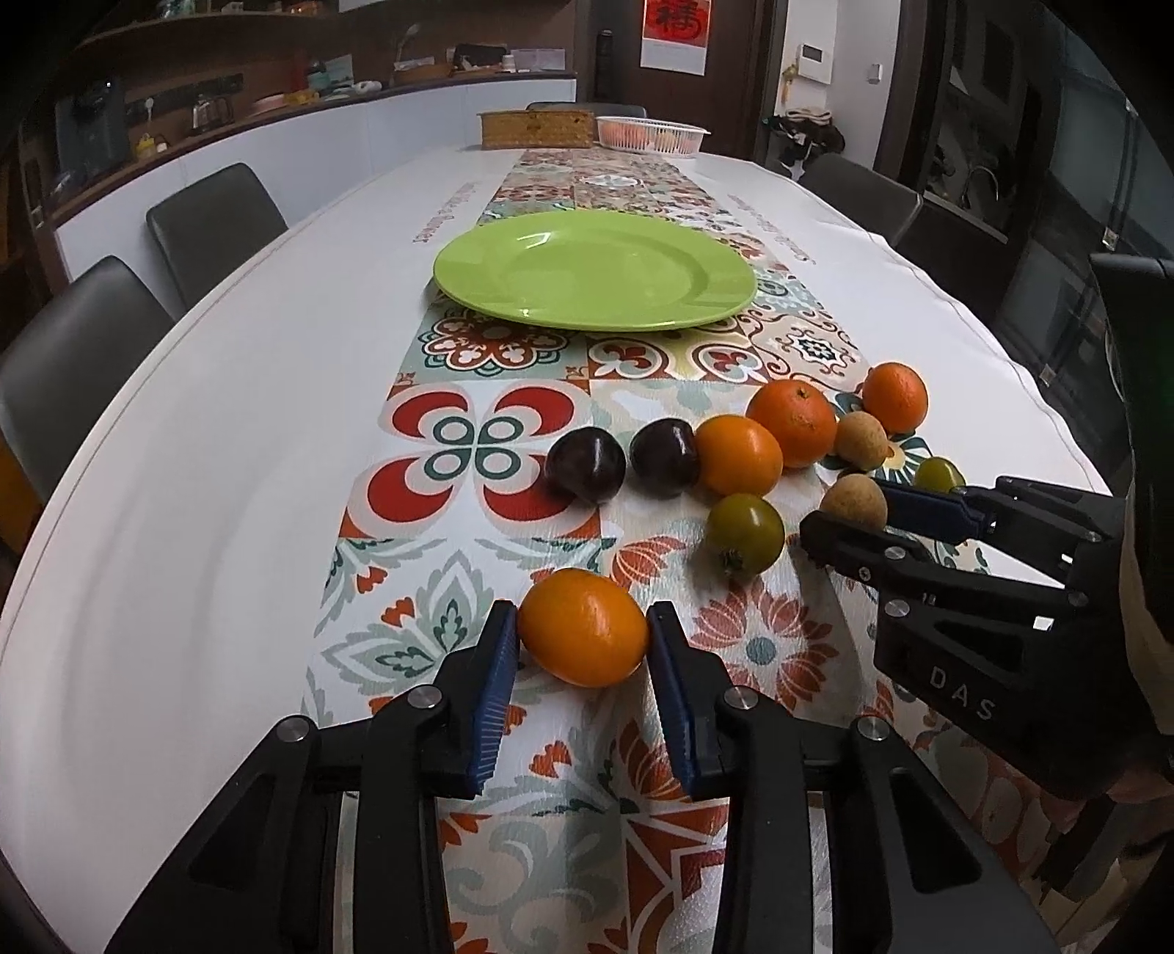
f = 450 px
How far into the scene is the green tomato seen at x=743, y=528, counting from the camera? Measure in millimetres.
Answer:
Somewhere near 135 mm.
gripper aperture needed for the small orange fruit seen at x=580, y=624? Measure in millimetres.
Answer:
It measures about 33 mm.
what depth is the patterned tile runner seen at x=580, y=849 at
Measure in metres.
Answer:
I'd say 0.094 m.
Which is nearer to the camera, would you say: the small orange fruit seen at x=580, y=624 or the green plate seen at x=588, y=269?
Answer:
It looks like the small orange fruit is nearer.
